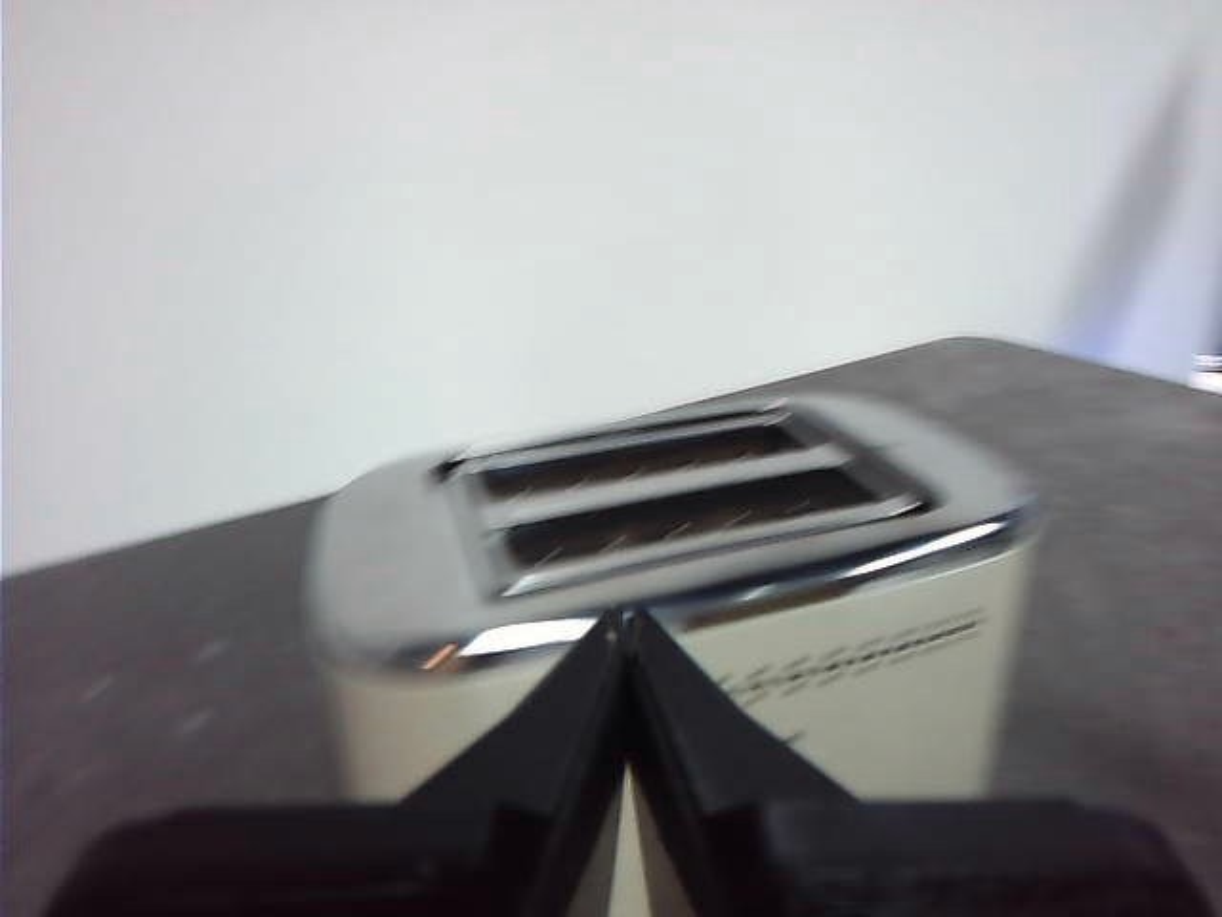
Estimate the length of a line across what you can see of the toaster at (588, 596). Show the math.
Real size ~ 23.2 cm
Endpoints: (308, 598), (1020, 594)
Size in pixels = sqrt((1020 - 308)**2 + (598 - 594)**2) = 712 px
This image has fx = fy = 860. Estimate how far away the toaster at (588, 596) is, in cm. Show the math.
Distance = focal length * real size / size in pixels = 860 * 23.2 / 712 = 28.0 cm
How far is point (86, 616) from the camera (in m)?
0.594
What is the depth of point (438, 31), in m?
0.660
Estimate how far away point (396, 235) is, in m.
0.707
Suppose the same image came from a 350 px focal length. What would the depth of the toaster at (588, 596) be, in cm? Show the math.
Distance = focal length * real size / size in pixels = 350 * 23.2 / 712 = 11.4 cm
